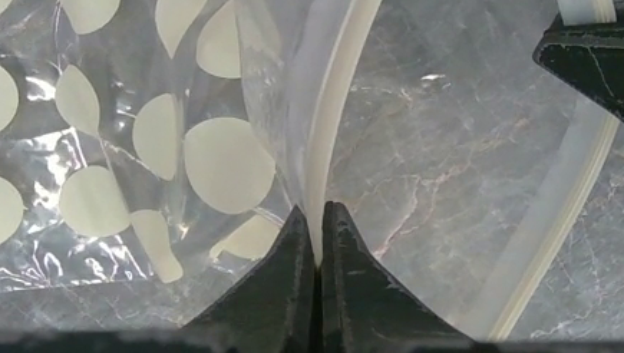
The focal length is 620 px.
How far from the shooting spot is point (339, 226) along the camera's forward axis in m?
0.13

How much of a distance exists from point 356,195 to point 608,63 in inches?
5.11

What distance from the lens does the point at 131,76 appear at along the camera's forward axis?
231 mm

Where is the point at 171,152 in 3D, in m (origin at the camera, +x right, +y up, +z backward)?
(-0.054, 0.009, -0.240)

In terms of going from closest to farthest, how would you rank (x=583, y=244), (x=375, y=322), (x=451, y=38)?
(x=375, y=322)
(x=451, y=38)
(x=583, y=244)

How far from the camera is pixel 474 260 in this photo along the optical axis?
280mm

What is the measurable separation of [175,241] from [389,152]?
0.09m

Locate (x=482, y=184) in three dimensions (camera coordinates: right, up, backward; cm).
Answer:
(7.5, -0.3, -27.1)

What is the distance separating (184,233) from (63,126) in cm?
6.1

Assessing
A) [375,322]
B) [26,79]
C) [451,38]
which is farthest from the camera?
[451,38]

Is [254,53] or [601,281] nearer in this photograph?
[254,53]

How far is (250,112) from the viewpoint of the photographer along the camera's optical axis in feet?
0.79

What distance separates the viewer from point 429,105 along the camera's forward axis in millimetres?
257

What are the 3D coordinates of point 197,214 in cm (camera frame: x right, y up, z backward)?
(-4.5, -1.5, -24.9)

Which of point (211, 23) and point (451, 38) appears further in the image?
point (451, 38)

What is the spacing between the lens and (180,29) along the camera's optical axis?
22.9 centimetres

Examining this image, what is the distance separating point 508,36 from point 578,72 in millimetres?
100

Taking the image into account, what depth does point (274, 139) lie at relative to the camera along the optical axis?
24.4 cm

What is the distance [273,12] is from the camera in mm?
233

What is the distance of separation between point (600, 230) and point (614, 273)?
2.5cm

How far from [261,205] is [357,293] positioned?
163 millimetres

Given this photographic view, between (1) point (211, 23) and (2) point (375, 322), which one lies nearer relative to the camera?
(2) point (375, 322)

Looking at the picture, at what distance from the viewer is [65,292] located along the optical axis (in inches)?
9.95
